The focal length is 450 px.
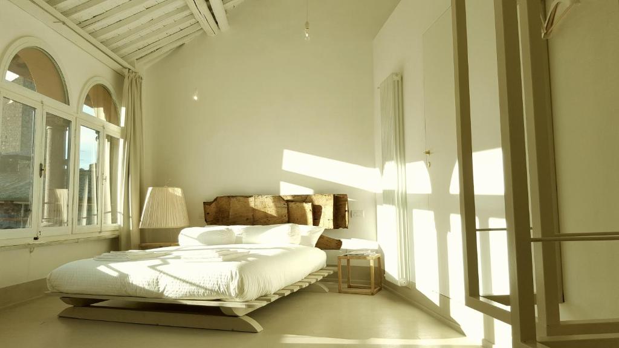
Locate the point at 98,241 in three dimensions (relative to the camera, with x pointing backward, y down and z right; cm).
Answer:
(-582, 87, -271)

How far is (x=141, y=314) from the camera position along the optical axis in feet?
11.9

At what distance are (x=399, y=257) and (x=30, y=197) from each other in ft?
12.5

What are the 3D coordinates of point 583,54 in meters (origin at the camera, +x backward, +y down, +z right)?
(-2.00, -0.52, 1.20)

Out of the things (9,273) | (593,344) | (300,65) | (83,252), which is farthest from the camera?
(300,65)

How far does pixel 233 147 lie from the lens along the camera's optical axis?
6.51 meters

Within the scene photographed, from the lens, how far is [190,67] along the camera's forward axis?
6.75m

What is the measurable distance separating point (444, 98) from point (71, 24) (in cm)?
406

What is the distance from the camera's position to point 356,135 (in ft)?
20.4

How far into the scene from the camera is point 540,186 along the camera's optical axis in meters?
1.15

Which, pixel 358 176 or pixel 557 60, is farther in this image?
pixel 358 176

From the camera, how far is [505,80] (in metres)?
1.17

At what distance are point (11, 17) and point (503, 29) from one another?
4772 millimetres

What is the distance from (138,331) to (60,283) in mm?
836

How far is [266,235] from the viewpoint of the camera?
213 inches

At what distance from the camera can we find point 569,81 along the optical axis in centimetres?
209

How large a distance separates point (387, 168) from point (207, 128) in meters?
2.82

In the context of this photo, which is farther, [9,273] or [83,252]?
[83,252]

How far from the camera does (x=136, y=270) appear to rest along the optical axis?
138 inches

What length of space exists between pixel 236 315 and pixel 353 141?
3.42 metres

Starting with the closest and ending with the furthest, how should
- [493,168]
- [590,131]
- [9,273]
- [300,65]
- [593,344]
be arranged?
[593,344]
[590,131]
[493,168]
[9,273]
[300,65]

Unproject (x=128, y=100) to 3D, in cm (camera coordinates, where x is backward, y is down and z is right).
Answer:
(-627, -101, -250)

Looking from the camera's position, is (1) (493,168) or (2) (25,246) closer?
(1) (493,168)
